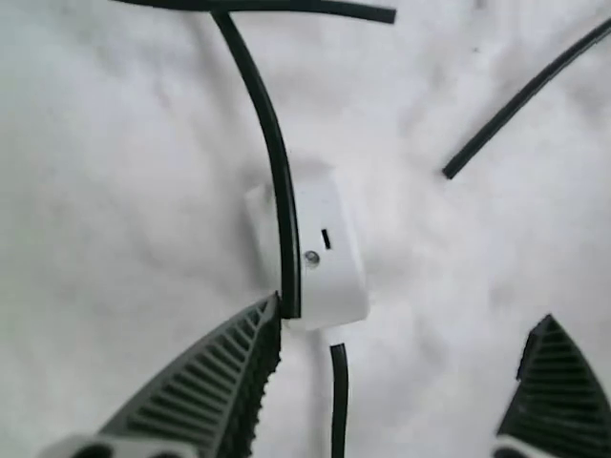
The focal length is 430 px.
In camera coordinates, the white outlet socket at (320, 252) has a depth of 144mm.
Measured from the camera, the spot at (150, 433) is 80mm away.
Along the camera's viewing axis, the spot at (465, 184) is 143mm out.
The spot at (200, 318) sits 161mm from the camera.
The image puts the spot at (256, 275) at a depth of 155mm.
